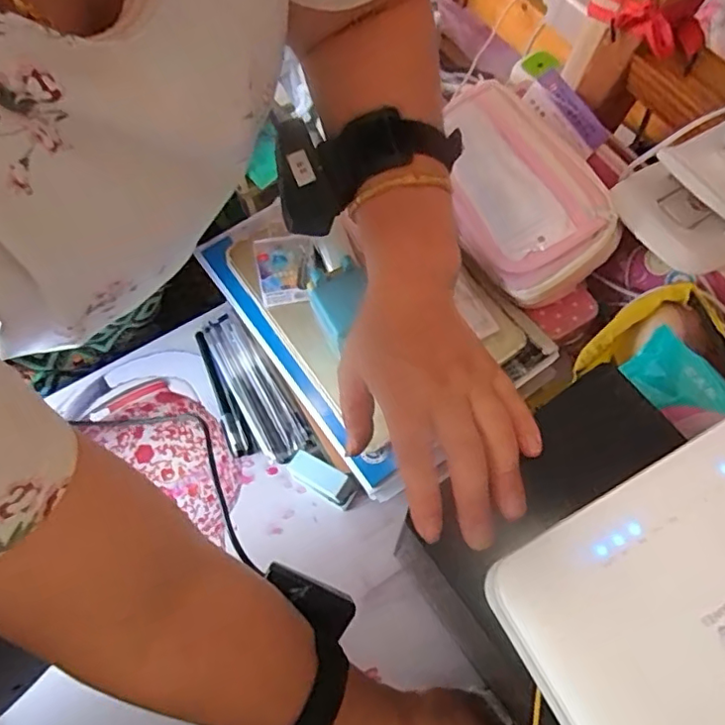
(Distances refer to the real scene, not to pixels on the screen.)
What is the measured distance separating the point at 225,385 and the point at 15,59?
0.388 meters

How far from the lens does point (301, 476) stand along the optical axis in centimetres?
51.5

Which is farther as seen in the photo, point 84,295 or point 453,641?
point 453,641

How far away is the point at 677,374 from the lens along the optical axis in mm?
356

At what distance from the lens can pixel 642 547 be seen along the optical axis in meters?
0.243

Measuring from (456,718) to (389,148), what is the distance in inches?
14.65

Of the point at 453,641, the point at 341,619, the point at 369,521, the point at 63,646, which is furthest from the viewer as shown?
the point at 369,521

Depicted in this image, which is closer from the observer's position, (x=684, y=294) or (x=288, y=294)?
(x=684, y=294)

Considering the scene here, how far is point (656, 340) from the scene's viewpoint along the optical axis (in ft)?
1.232

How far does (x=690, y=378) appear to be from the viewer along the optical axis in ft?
1.152

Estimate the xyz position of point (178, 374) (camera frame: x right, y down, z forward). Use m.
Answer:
(-0.188, 0.013, 0.574)

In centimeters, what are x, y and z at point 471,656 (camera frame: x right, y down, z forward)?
(8.7, 23.4, 44.6)

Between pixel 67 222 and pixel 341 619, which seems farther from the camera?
pixel 341 619

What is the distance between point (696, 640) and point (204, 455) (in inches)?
16.85

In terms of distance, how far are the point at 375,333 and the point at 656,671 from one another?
0.201 metres

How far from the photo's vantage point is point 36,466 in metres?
0.216

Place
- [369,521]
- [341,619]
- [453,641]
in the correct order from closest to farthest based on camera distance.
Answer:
[341,619] < [453,641] < [369,521]

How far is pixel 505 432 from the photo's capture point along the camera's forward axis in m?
0.289

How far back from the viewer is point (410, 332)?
30.9 centimetres

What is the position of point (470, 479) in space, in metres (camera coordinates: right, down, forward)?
(0.054, 0.058, 0.278)

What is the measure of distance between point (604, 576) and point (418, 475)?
9.3 centimetres

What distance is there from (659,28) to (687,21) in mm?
56

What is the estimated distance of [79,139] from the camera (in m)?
0.230
